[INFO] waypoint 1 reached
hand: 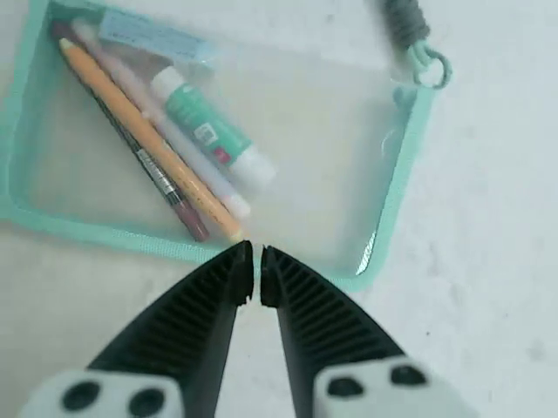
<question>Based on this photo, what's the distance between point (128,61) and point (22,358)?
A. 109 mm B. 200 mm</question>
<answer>B. 200 mm</answer>
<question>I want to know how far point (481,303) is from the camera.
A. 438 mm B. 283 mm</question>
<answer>B. 283 mm</answer>
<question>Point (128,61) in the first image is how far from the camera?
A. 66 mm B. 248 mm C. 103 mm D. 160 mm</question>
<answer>B. 248 mm</answer>
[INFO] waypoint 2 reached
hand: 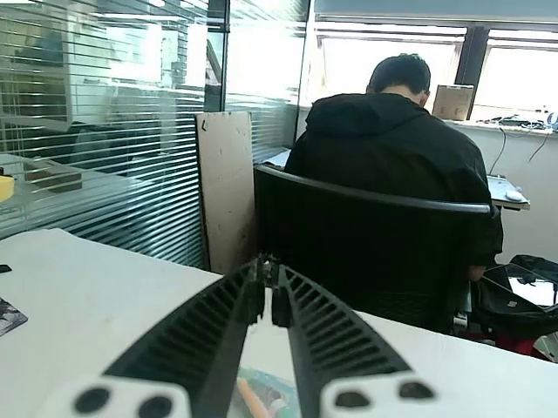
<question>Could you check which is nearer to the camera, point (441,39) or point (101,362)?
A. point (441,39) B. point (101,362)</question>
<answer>B. point (101,362)</answer>
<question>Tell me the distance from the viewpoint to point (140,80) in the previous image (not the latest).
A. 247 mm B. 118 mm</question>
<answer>A. 247 mm</answer>
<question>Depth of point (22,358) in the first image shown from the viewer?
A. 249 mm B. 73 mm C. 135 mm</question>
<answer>A. 249 mm</answer>
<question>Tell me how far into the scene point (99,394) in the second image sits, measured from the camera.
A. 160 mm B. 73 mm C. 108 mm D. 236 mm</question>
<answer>B. 73 mm</answer>
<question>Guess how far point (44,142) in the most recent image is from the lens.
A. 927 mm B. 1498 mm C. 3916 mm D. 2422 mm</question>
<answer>A. 927 mm</answer>
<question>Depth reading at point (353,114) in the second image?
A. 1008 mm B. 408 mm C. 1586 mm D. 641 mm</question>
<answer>A. 1008 mm</answer>
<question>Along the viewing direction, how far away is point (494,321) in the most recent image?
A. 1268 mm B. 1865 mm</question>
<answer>A. 1268 mm</answer>
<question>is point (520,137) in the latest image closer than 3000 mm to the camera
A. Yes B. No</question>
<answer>A. Yes</answer>
